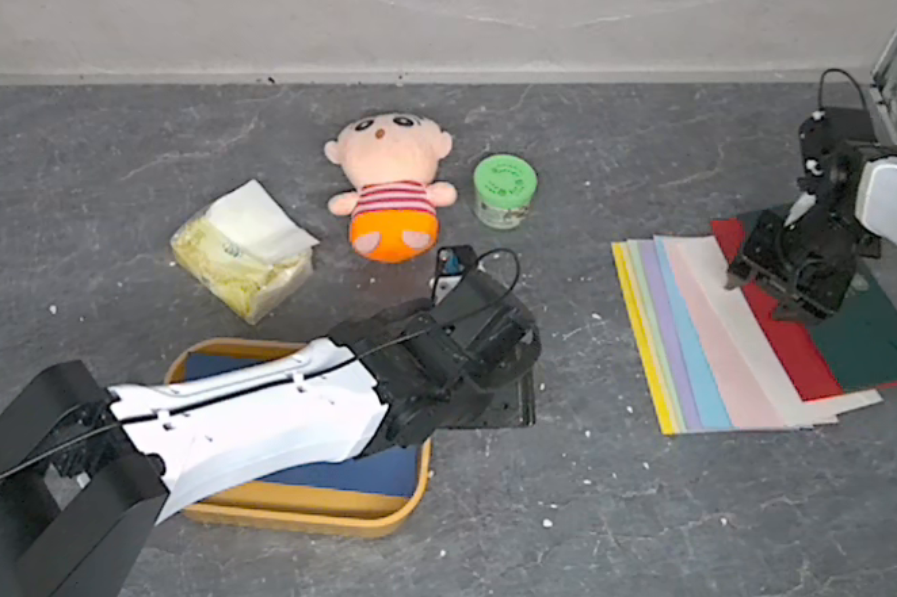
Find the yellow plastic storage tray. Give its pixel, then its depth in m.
(344, 497), 0.865 m
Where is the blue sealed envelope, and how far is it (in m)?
(392, 470), 0.872 m
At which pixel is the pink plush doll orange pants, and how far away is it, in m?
(392, 156), 1.050 m
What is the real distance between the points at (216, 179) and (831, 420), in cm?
68.6
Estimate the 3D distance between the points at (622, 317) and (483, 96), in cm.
33.4
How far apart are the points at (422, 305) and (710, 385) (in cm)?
39.5
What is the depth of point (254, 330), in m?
1.01
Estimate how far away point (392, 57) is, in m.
1.25
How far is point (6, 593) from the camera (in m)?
0.46
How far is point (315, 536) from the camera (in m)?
0.87
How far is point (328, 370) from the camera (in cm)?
58.8
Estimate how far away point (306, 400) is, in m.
0.58
